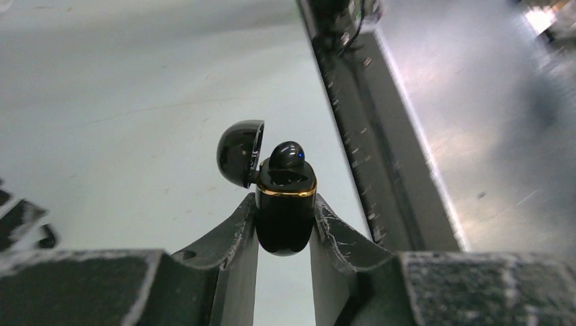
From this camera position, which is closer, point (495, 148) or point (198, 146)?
point (198, 146)

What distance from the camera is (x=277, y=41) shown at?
1.558ft

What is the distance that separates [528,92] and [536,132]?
86 mm

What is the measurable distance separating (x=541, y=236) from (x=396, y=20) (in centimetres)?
43.2

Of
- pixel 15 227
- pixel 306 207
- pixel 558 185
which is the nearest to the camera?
pixel 306 207

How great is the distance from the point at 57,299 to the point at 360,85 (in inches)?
18.92

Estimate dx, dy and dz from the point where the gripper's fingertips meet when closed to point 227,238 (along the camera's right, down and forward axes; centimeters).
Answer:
(-1.7, 0.3, -6.4)

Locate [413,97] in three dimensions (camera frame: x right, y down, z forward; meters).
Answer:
(0.204, -0.109, 0.483)

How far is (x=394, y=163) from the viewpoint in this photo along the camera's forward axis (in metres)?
0.43

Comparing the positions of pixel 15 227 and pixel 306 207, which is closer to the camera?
pixel 306 207

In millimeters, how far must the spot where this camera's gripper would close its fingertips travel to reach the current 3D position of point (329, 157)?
273

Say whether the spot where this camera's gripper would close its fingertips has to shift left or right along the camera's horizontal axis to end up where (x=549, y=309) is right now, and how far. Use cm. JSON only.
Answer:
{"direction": "right", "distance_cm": 2.9}

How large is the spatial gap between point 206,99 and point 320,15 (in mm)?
256

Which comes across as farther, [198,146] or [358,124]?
[358,124]

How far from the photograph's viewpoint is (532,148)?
1.620ft

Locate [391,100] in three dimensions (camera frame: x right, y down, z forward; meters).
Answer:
(0.163, -0.102, 0.470)

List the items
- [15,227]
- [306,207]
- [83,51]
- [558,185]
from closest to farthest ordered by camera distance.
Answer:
[306,207] → [15,227] → [83,51] → [558,185]

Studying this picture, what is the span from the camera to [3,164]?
1.081 feet

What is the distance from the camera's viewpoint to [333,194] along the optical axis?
395mm

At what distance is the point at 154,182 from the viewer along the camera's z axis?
355 mm

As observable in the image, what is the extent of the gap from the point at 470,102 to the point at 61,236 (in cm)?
62.3

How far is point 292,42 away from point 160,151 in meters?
0.27

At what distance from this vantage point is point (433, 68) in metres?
0.52

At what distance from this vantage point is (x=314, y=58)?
0.48 m

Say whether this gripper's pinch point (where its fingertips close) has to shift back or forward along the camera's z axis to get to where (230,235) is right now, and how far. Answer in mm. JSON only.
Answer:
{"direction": "back", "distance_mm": 61}

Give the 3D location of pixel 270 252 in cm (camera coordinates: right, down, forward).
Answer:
(-0.5, 2.4, 7.8)

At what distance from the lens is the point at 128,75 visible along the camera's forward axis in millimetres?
401
